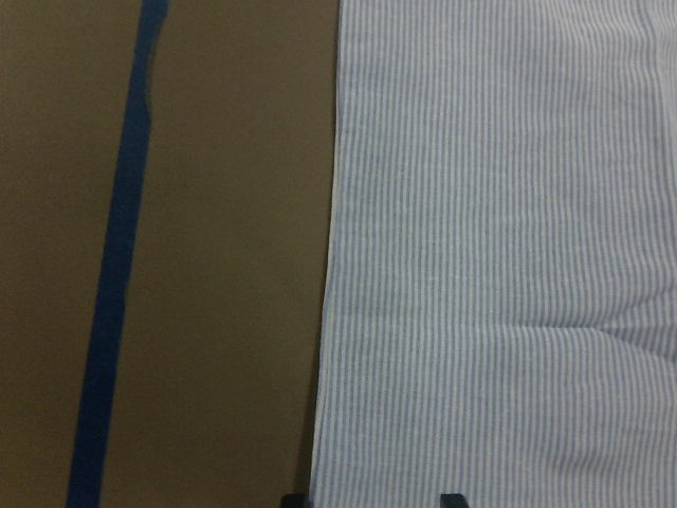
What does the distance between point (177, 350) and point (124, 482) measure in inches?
1.72

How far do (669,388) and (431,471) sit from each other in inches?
3.70

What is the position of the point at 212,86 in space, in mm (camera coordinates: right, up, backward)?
(-48, 65, -186)

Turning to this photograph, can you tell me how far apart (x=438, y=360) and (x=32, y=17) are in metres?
0.197

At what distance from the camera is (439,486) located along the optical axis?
16.5cm

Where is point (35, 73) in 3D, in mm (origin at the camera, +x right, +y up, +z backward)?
(-111, 67, -180)

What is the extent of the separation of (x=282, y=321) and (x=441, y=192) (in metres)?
0.077

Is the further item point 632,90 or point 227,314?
point 632,90

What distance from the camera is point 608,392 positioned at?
0.175m

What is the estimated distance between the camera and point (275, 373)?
16.9 centimetres

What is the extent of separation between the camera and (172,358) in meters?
0.166

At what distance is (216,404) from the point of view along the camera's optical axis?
0.165 m

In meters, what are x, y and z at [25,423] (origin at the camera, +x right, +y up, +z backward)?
(-0.100, -0.054, -0.157)

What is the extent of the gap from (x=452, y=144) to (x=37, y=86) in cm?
15.6

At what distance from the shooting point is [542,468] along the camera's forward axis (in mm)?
169

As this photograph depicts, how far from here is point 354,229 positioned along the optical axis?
0.594ft

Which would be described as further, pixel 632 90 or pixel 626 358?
pixel 632 90

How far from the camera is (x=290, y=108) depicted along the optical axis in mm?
188

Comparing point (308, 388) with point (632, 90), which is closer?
point (308, 388)

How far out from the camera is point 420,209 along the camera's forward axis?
18.6 centimetres

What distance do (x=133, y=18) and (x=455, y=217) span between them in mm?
145
